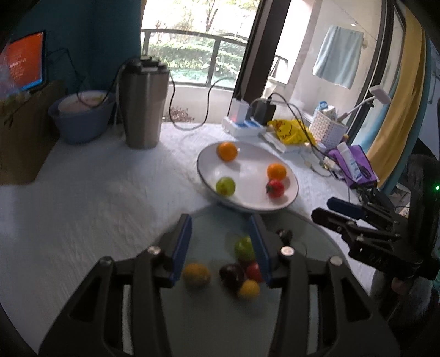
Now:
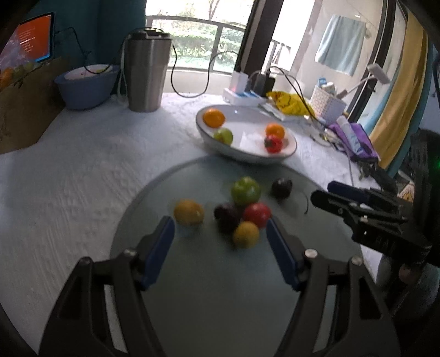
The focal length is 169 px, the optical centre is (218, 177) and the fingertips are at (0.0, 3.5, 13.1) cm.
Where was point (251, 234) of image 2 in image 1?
[253, 291]
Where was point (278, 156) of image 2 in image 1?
[280, 208]
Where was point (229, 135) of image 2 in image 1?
[231, 184]
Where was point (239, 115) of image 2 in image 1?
[240, 153]
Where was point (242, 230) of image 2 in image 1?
[246, 288]
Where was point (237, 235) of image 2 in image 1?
[240, 293]
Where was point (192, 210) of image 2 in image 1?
[200, 274]
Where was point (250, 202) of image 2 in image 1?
[253, 261]
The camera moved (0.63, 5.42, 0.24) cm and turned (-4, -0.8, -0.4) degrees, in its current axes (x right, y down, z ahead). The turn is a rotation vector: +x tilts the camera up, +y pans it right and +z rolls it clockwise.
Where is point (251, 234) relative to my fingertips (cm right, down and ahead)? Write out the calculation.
In image 1: (253, 291)
Lens distortion: too large to triangulate
Depth ≈ 14.1 cm
Right of the camera ≈ 3.0 cm
Down from the camera ≈ 5.1 cm
Offset = (right, down, depth) - fingertips = (3.0, 5.1, 14.1) - (0.0, 3.5, 13.1) = (3.0, 1.6, 1.0) cm
Between the fingers? no
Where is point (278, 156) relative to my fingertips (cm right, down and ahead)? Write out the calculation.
In image 1: (280, 208)
Lens distortion: small
Without the rotation = (280, 208) rotated by (4, 0.8, 0.4) degrees = (282, 197)
Shift in y = 197 - 156 = 41 px
Pixels from centre = 197 - 177 = 20 px
Depth = (focal length × move down - pixels from centre × move ahead) / shift = (169 × 5.42 - 20 × 0.24) / 41 = (915.98 - 4.8) / 41 = 911.18 / 41 = 22.2 cm
Right of the camera ≈ 8.4 cm
Down from the camera ≈ -2.8 cm
Offset = (right, down, depth) - fingertips = (8.4, -2.8, 22.2) - (0.0, 3.5, 13.1) = (8.4, -6.3, 9.1) cm
Between the fingers? no
